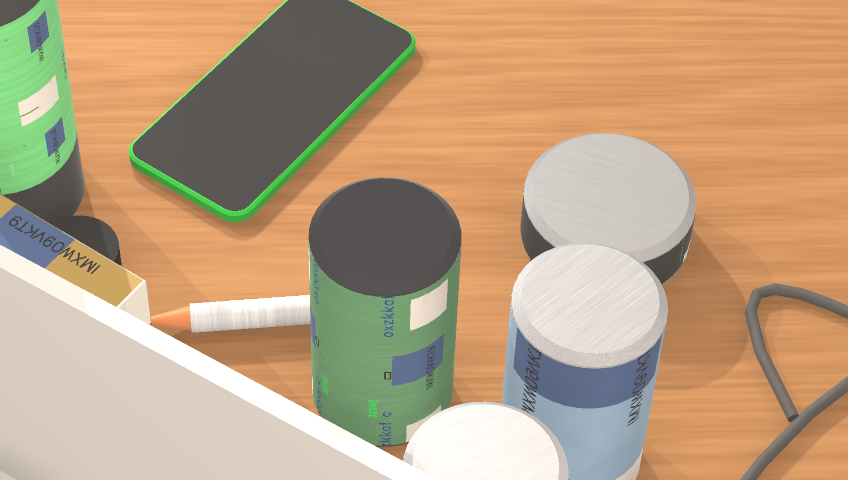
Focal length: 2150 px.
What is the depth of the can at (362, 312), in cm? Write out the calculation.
Actual size ≈ 6.4 cm
Edges: (310, 312), (456, 312)
Size in pixels = 456 - 310 = 146 px
Depth = focal length * actual size / size in pixels = 2150 * 6.4 / 146 = 94.2 cm
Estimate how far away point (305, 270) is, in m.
1.06
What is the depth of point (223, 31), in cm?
116.8
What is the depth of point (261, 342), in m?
1.04
